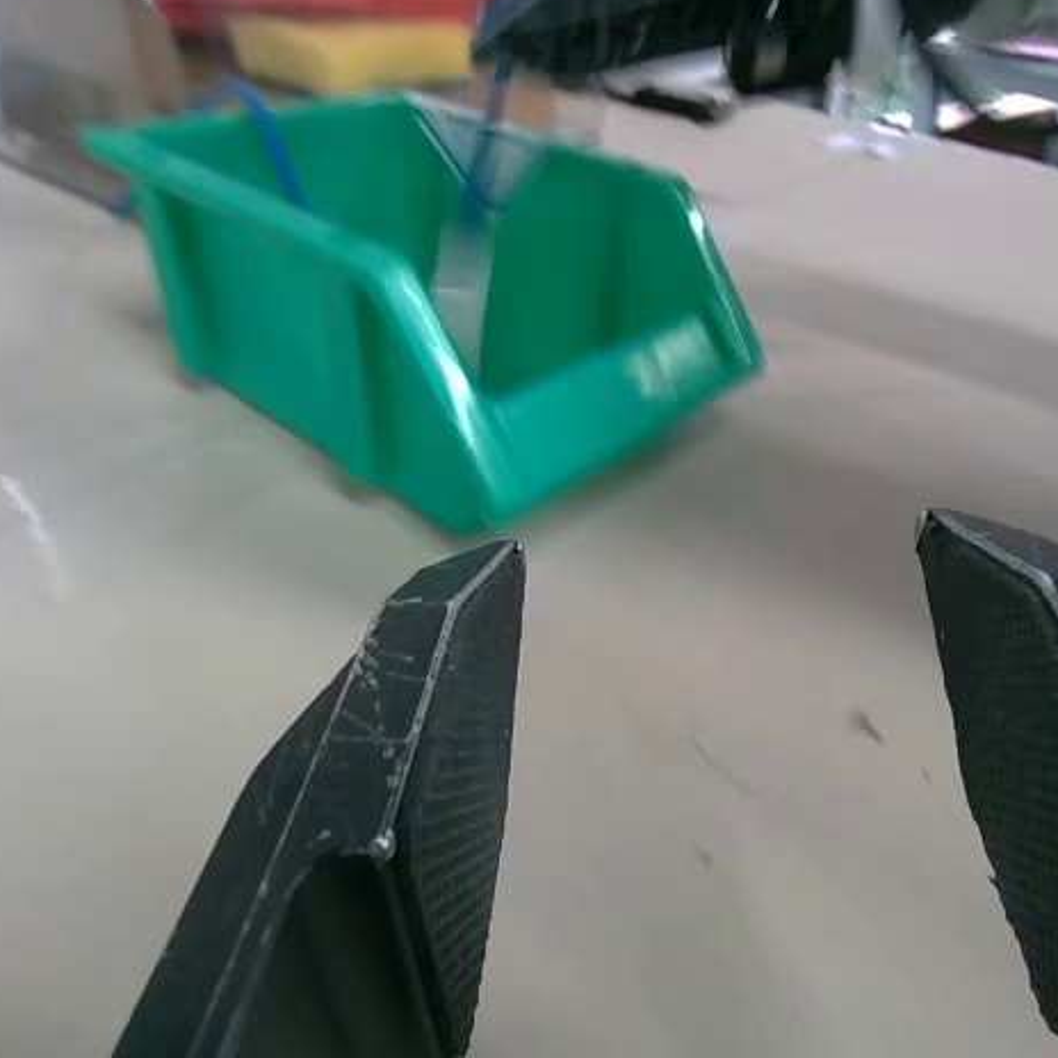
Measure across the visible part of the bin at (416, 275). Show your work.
Actual size ≈ 16.6 cm
Opposite edges: (195, 374), (658, 168)
Size in pixels = √((658 − 195)² + (374 − 168)²) = 507 px
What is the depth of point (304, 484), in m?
0.271
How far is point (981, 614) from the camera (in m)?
0.084
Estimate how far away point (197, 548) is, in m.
0.245
